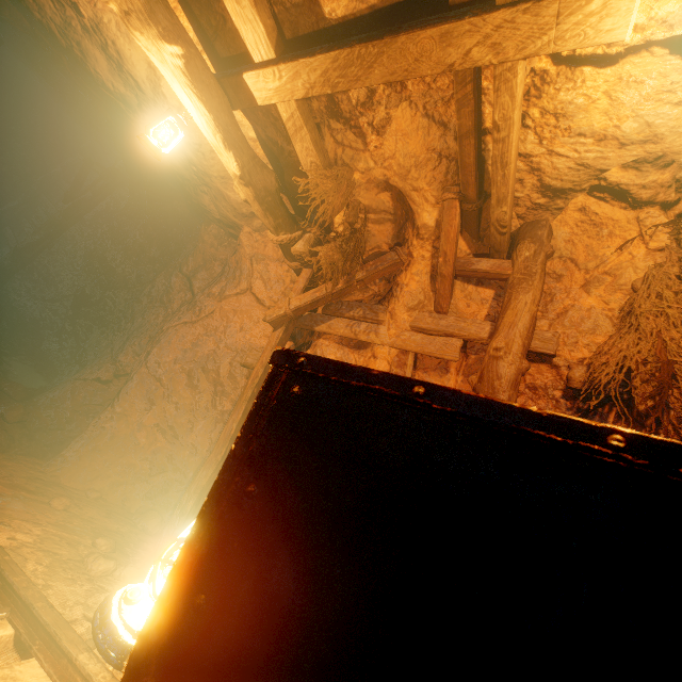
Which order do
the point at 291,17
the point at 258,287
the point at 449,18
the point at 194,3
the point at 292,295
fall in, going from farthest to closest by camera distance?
the point at 258,287, the point at 292,295, the point at 194,3, the point at 291,17, the point at 449,18

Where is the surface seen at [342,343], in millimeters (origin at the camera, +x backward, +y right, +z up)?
(-4348, 20, -34)

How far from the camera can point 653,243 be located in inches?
121

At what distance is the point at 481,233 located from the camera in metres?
3.85

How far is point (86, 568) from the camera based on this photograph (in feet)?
7.84

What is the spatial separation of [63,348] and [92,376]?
8.98 feet

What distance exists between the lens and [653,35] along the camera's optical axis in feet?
6.97

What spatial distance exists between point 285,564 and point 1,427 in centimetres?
620

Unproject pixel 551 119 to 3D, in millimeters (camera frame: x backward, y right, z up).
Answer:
(-2799, 1727, 1815)

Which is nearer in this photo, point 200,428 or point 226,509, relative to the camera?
point 226,509

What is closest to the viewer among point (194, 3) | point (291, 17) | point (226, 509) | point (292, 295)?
point (226, 509)

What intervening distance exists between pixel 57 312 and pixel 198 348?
559 centimetres

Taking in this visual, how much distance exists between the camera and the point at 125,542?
3.28 metres

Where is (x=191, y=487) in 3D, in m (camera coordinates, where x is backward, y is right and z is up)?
(-3.62, -1.59, -1.55)

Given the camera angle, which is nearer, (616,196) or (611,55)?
(611,55)

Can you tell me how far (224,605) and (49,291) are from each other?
10.8 metres

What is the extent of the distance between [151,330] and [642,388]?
6486 mm

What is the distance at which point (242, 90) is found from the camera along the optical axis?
3133 millimetres

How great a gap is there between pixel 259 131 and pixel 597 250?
3960mm

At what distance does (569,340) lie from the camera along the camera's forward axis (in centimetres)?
331

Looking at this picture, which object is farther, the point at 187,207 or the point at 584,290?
the point at 187,207

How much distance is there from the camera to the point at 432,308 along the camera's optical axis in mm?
3996

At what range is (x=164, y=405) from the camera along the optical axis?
16.1ft
